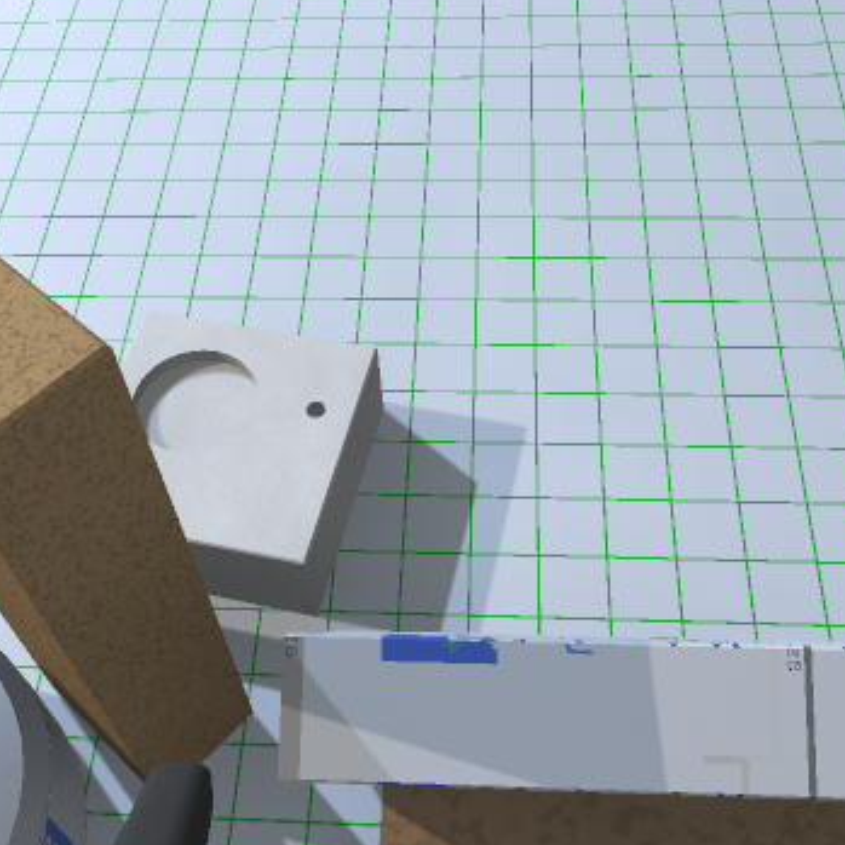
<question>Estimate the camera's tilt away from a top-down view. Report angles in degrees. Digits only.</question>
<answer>36</answer>
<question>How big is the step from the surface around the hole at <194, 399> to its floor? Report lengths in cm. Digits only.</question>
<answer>0.4</answer>
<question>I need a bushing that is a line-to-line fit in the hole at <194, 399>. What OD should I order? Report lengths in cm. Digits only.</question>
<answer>3.1</answer>
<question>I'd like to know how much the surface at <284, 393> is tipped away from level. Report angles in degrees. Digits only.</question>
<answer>0</answer>
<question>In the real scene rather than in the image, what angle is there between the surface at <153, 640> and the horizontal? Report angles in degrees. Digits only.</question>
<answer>90</answer>
